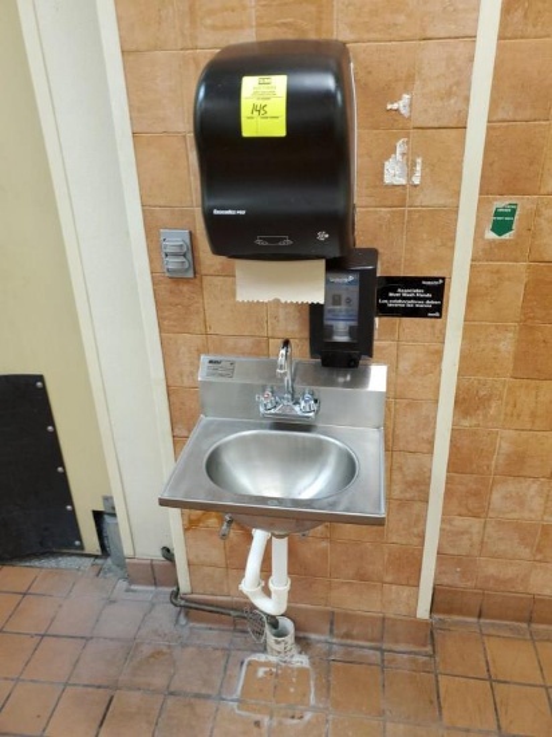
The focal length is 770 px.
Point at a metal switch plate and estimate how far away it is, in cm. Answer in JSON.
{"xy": [177, 252], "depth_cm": 172.8}
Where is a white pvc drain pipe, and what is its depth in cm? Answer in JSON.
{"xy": [276, 576], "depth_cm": 186.9}
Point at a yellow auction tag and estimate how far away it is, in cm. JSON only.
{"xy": [264, 106], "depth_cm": 135.6}
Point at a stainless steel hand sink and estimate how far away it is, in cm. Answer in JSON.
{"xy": [283, 448], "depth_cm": 179.8}
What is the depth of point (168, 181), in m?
1.684
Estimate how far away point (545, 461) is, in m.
1.901
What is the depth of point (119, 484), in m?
2.168
